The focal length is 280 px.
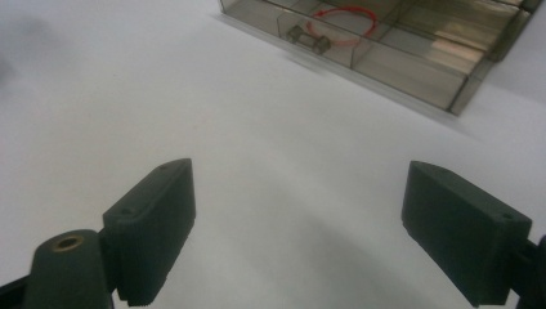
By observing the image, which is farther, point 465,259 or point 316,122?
point 316,122

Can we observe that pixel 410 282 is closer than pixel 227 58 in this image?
Yes

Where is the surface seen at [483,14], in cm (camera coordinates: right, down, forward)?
(16.6, -11.0, 21.9)

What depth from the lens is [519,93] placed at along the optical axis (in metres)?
0.187

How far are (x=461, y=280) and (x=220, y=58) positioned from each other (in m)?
0.224

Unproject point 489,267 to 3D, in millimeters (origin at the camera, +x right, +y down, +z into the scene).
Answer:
(51, 27, 65)

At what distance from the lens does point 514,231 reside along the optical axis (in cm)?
6.2

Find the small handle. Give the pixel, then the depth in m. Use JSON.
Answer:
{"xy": [309, 39], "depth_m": 0.212}

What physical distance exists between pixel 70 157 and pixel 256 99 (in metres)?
0.141

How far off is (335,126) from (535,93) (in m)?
0.134

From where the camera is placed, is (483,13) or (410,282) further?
(483,13)

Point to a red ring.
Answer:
[344, 23]

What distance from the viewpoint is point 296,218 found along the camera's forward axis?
15.7 centimetres

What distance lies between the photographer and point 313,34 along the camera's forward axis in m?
0.209

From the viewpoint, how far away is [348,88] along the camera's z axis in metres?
0.205

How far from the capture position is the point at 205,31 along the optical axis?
0.264 meters

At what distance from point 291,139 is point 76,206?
0.145m

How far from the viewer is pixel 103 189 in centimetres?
18.2

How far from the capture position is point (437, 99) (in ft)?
0.596
